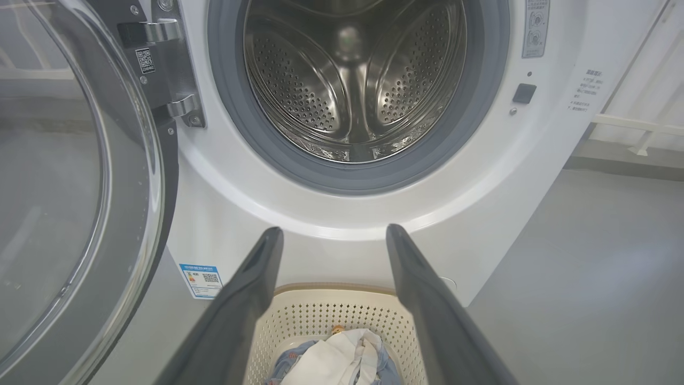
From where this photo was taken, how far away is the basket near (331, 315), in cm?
The basket near (331, 315) sits about 47.8 cm away.

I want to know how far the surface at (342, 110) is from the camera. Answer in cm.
Approximately 64.4 cm.

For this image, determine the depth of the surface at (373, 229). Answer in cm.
Close to 42.8 cm.

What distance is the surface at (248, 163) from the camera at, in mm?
The camera is 362 mm from the surface at (248, 163).

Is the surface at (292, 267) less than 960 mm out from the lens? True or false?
true

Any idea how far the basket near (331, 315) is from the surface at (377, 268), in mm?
Around 122 mm.

